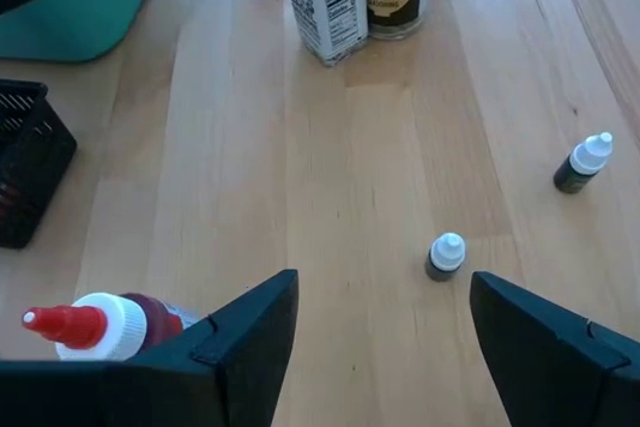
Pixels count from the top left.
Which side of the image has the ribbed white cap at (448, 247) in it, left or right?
right

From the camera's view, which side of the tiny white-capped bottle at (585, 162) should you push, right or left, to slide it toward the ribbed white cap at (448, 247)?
right

